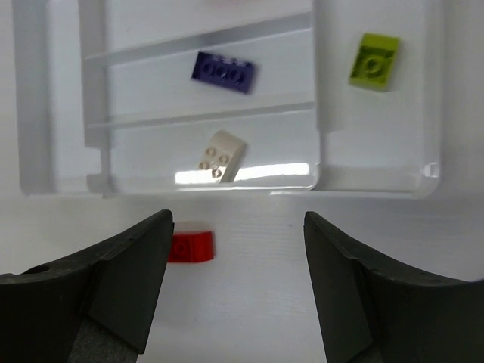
(1) Q: how far are the fingertips from the lime green brick seen at x=379, y=49? Reply in plain English.
Solution: It measures 20.5 cm.
(2) Check the distance from my fingertips to the white divided plastic tray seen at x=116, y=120. Reply in plain English.
Solution: Something like 28.3 cm.
(3) I'd like the distance from the camera to the purple-blue brick seen at x=215, y=69. Reply in plain English.
Solution: That's 31.1 cm.
